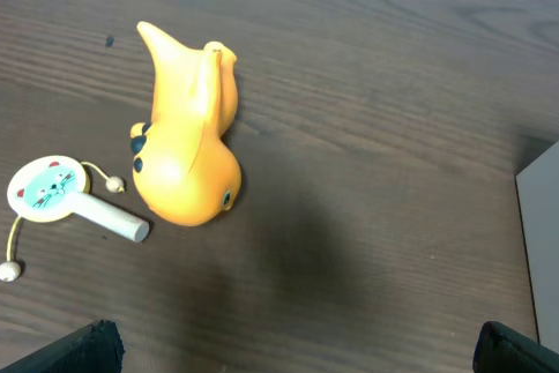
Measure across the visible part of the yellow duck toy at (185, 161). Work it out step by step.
True size ≈ 12.4 cm
Opposite edges: (181, 43), (188, 226)
Size in the image = sqrt((188 - 181)^2 + (226 - 43)^2) = 183 px
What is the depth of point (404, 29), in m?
0.408
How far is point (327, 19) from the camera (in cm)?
39.8
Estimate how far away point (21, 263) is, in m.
0.237
